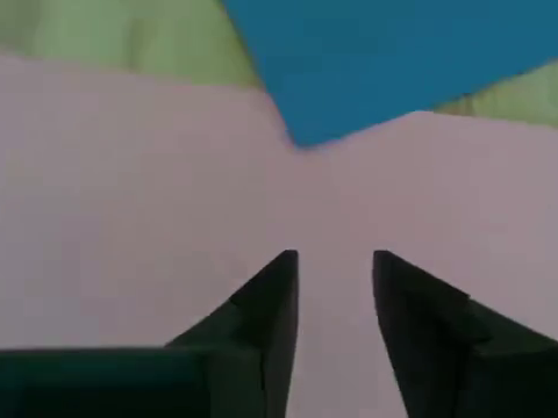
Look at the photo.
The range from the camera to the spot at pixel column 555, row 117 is 20 cm.
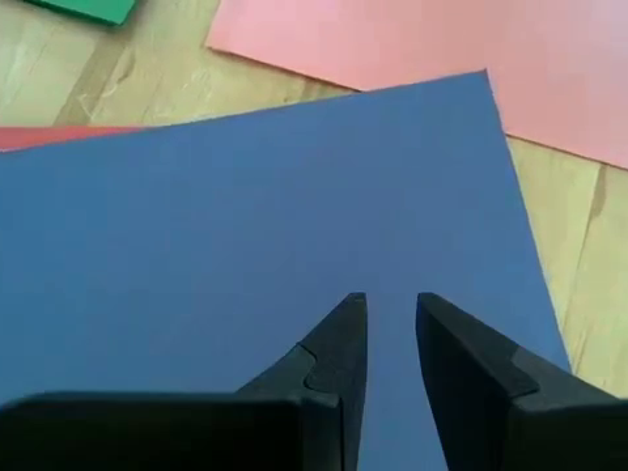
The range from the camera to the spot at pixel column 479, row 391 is 6 cm.
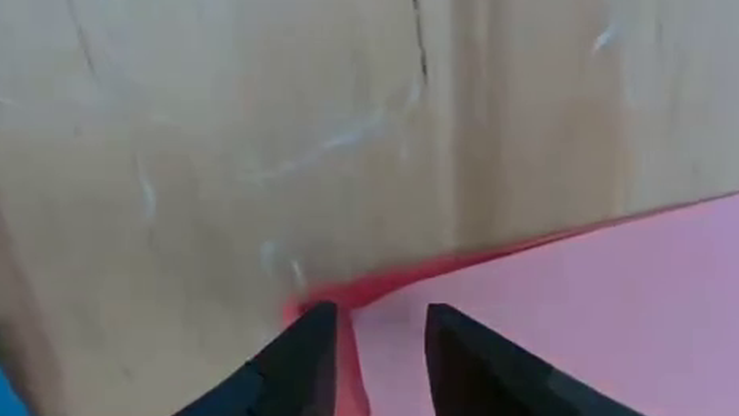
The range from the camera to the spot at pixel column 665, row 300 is 13 cm.
